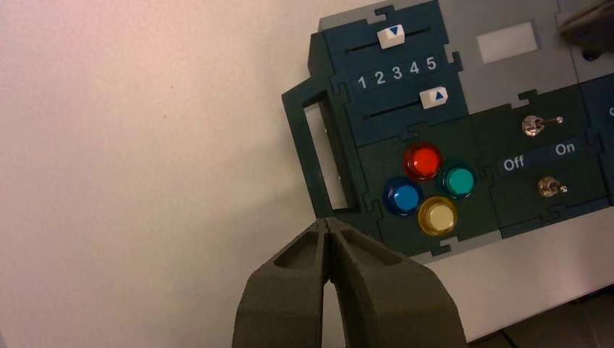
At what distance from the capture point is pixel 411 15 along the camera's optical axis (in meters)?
0.25

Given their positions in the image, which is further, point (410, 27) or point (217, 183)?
point (217, 183)

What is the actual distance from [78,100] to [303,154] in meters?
0.26

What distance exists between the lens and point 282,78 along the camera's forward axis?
1.108 ft

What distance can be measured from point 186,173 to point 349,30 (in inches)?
8.53

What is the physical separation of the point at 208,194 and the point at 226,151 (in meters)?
0.05

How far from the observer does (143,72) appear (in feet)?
1.09

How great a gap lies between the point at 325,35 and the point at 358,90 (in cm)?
5.2

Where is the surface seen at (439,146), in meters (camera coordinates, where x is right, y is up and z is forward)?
(0.110, 0.023, 0.258)

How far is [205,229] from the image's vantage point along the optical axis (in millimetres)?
338

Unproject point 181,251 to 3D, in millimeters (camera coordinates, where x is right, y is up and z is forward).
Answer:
(-134, -83, 337)

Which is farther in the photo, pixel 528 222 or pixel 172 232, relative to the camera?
pixel 172 232

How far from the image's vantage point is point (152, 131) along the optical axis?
0.33 meters

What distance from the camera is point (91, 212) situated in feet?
1.09

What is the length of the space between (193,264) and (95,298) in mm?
112

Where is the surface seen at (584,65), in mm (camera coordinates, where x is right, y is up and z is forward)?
(235, 92, 262)

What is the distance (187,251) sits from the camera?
1.108 feet

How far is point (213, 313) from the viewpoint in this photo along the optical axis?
0.34 metres

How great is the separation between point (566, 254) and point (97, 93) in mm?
548

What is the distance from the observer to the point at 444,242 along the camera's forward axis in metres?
0.26

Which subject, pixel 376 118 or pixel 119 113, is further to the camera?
pixel 119 113
